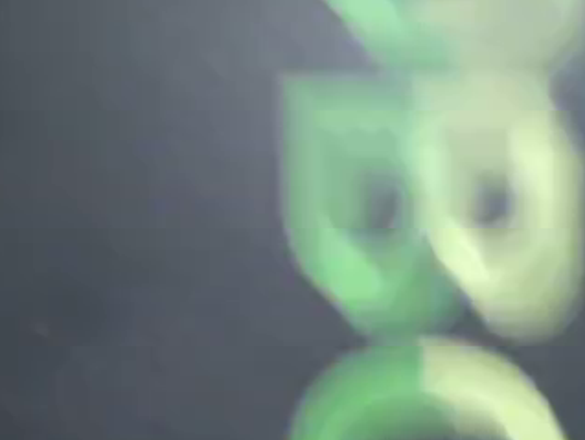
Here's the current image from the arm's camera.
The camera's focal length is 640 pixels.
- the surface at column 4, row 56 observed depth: 9.1 centimetres
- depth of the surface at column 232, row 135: 9.3 centimetres
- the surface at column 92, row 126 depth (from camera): 9.1 centimetres
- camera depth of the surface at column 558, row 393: 9.0 centimetres
